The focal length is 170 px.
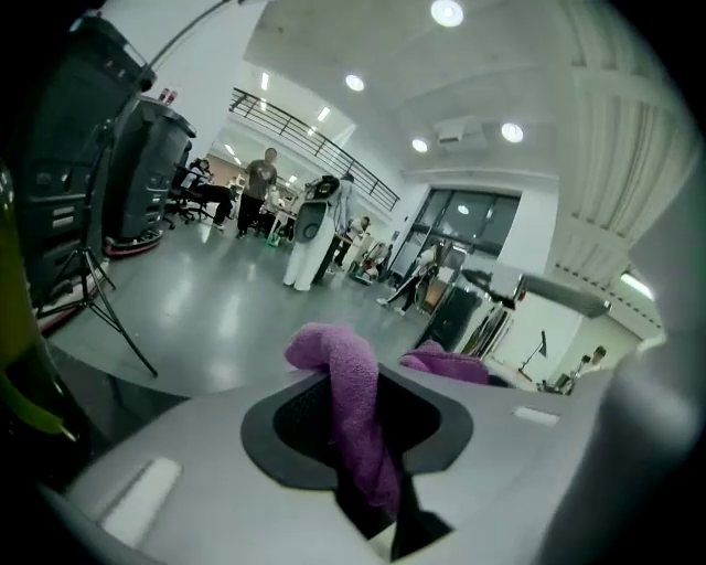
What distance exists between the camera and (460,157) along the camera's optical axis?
12.814 ft

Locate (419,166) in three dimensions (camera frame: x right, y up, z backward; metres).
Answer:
(2.548, 4.401, -5.277)

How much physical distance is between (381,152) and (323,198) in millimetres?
5598

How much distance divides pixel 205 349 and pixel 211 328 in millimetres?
163

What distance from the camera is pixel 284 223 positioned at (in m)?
3.331

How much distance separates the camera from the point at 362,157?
501.8cm

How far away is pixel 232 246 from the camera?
6.533 feet

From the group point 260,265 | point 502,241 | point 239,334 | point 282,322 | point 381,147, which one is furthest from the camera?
point 381,147

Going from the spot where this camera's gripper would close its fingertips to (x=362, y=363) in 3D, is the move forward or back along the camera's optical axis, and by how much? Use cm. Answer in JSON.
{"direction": "back", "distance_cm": 2.3}

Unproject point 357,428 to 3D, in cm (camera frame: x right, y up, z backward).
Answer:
(0.3, -8.2, -7.6)

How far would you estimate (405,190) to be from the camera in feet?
20.356

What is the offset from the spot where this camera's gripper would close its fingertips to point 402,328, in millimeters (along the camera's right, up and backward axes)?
(777, -659, -2396)

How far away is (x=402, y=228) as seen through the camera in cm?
596.3

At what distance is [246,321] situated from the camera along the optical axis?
0.948 meters

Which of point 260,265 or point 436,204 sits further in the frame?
point 436,204

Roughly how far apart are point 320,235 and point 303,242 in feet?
0.551

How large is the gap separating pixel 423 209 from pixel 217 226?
6.337 metres

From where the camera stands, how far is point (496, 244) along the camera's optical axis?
12.108 feet

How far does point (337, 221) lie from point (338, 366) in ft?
5.362

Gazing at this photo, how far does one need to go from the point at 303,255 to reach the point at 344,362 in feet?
5.330

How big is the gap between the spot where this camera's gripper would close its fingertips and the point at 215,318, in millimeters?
1079

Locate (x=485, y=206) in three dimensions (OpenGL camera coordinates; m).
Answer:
(4.121, 2.343, -4.065)

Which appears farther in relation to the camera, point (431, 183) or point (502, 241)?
point (431, 183)

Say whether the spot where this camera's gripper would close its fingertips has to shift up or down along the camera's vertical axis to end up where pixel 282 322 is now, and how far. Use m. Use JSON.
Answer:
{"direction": "down", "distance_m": 0.241}

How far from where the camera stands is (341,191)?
4.957ft

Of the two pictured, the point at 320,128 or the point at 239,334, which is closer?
the point at 239,334

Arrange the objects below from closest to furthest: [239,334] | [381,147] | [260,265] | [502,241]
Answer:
[239,334]
[260,265]
[502,241]
[381,147]
